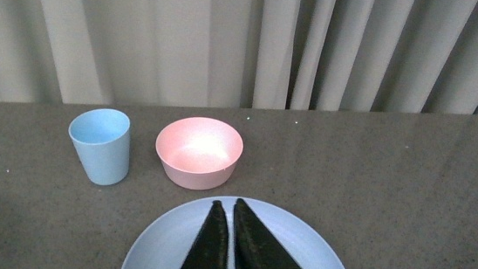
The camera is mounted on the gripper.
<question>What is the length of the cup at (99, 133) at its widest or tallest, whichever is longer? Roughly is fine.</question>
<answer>10 cm</answer>
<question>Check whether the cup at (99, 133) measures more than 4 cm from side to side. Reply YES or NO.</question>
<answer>YES</answer>
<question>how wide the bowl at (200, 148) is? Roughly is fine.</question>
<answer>11 cm</answer>
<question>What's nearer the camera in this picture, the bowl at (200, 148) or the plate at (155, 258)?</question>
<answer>The plate</answer>
